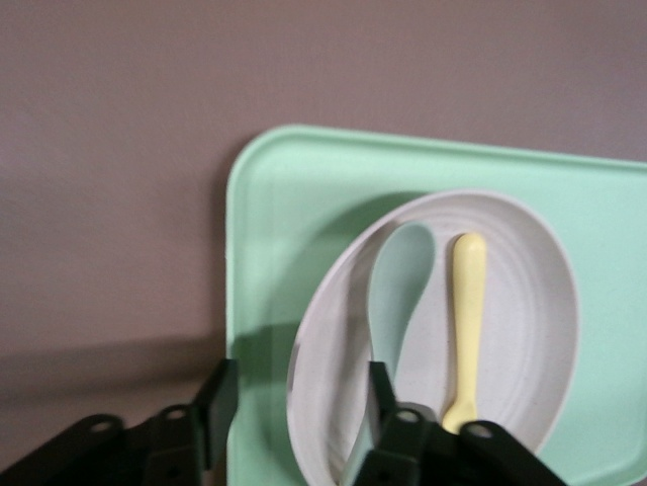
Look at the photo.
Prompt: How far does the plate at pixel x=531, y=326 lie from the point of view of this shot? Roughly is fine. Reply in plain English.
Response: The camera is separated from the plate by 0.25m.

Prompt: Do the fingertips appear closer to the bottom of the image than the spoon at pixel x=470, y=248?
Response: Yes.

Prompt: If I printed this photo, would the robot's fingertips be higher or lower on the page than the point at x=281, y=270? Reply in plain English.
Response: The robot's fingertips are lower in the photo.

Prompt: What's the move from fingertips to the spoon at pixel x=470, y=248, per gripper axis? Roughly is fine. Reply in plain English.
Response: Relative to the jaws and in their own frame, the spoon at pixel x=470, y=248 is 0.09m right, 0.06m up and 0.06m forward.

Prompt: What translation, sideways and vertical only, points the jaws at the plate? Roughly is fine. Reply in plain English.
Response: To aim the arm at the plate, jog it 0.14m right and 0.00m up.

